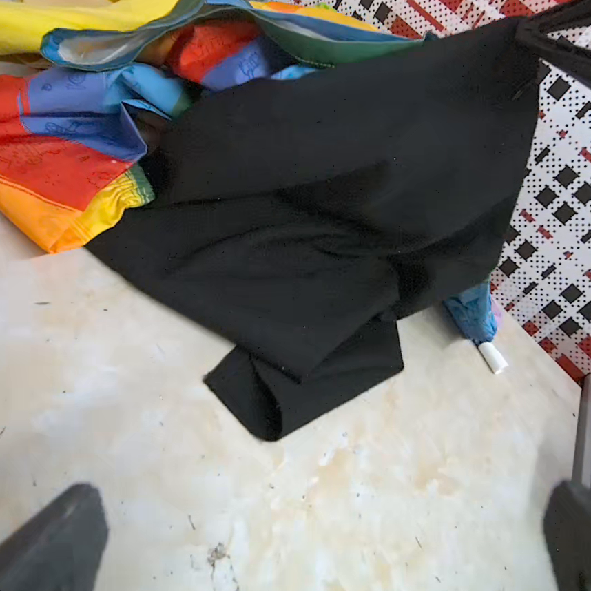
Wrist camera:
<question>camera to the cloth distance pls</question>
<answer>13.3 inches</answer>
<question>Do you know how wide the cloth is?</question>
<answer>11.6 inches</answer>
